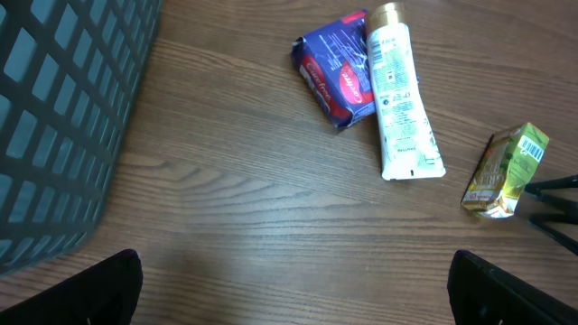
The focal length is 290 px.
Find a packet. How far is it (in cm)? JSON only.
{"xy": [512, 156], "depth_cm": 37.6}
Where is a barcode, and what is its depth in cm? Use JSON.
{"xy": [528, 145], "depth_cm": 38.3}
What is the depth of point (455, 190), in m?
0.411
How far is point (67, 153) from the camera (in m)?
0.221
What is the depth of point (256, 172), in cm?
36.8
